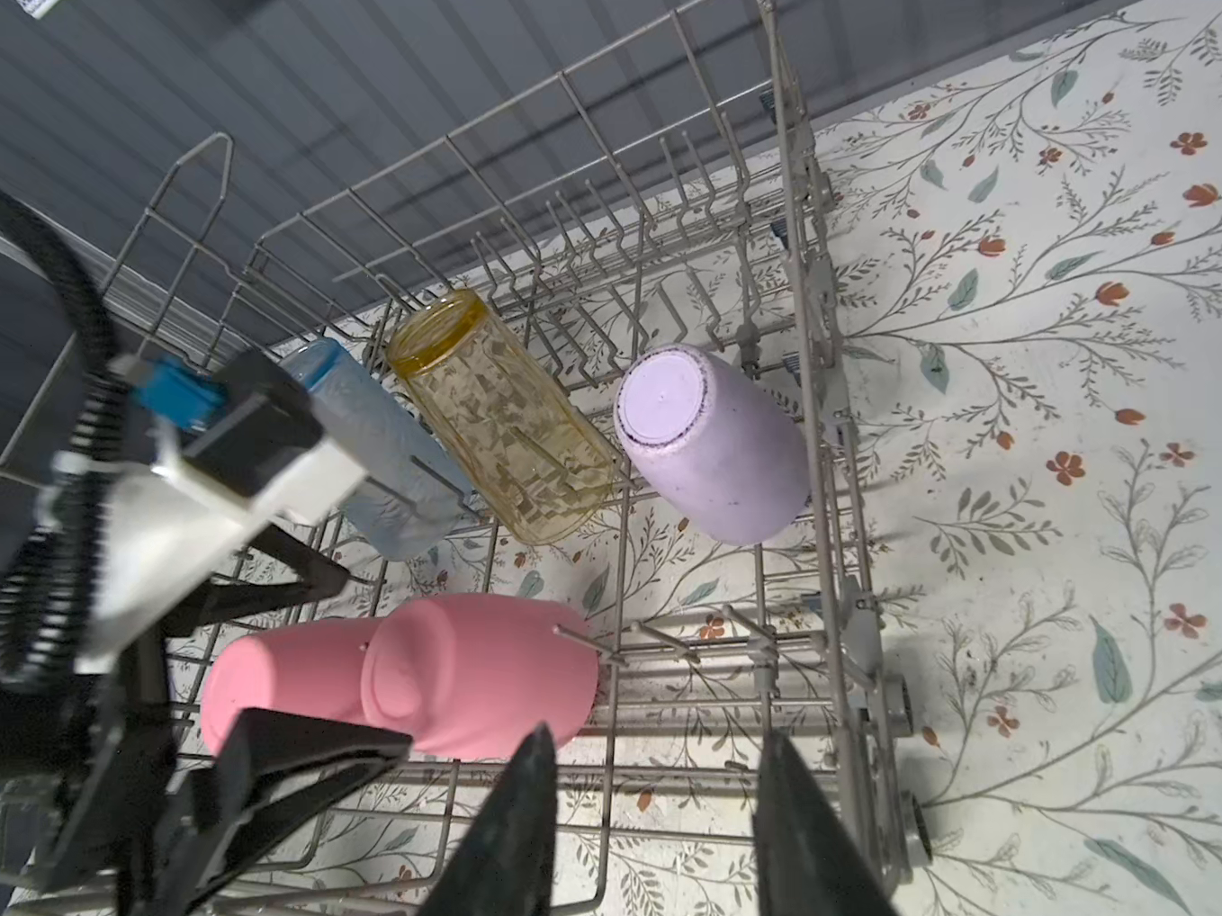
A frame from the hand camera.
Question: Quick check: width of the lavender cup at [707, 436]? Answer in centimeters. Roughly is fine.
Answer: About 6 centimeters.

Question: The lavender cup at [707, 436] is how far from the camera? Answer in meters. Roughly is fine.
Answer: About 0.25 meters.

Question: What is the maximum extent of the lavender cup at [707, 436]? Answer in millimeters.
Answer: 112 millimeters or so.

